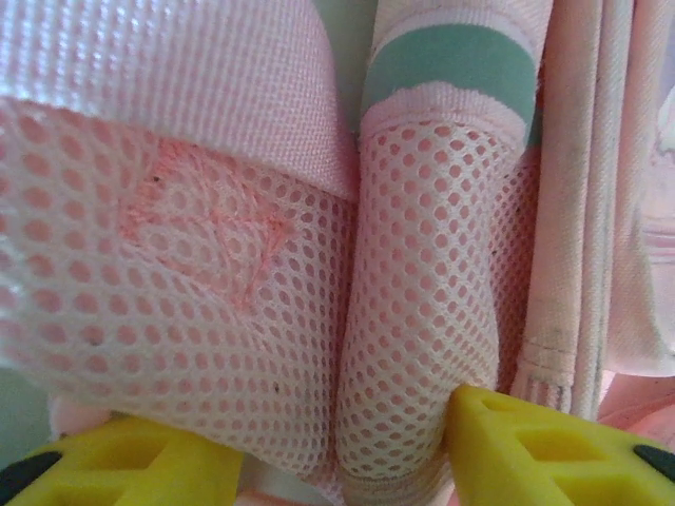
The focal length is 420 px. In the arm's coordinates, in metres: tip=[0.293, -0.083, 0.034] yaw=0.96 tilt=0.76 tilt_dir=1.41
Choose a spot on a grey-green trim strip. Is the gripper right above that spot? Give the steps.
Grey-green trim strip: at (469, 57)
Going straight down, the gripper lands at: (345, 406)
Offset right in the image: about 0.009 m
Offset up in the image: about 0.070 m
Image right, in the arm's axes = (cos(yaw), sin(yaw)) = (cos(0.96), sin(0.96)) = (0.574, 0.819)
Image up, in the arm's axes = (-sin(yaw), cos(yaw)) = (-0.819, 0.574)
Move = offset right * image right + offset up * image up = 0.009 * (0.574, 0.819) + 0.070 * (-0.819, 0.574) = (-0.052, 0.048) m
Goal = tip + move = (0.293, -0.083) + (-0.052, 0.048) = (0.241, -0.035) m
Distance to move = sqrt((-0.052)^2 + 0.048^2) = 0.071 m
Lined up (within 0.02 m)? 0.071 >= 0.02, so no
